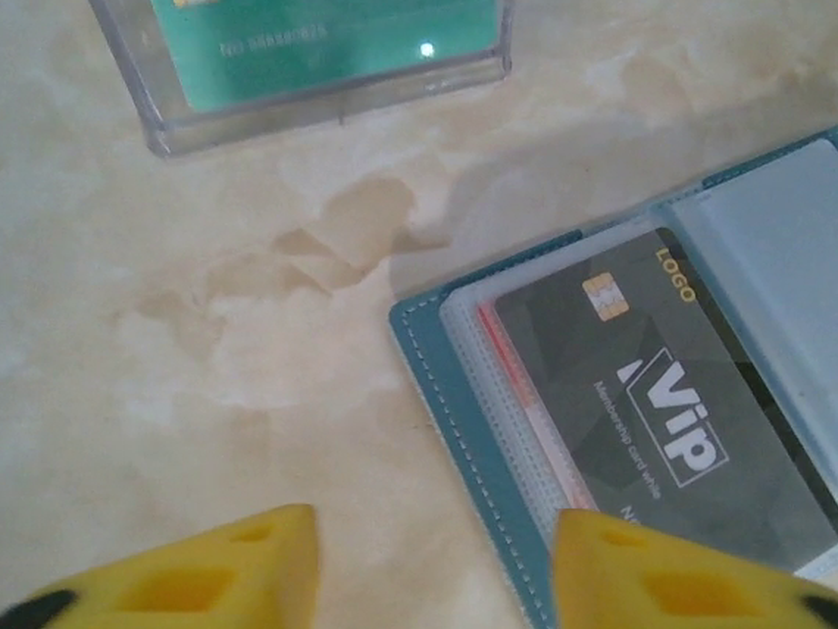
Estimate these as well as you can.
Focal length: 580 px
Relative to the teal card at pixel (250, 33), which way is the grey VIP card at pixel (684, 448) in the photo: right or left?
Answer: Right
which way vertically in the image should the gripper go to move toward the teal card at pixel (250, 33), down or up?
Answer: Up
Against the grey VIP card at pixel (684, 448), is the teal card at pixel (250, 33) down or up in the picture?
Answer: Up
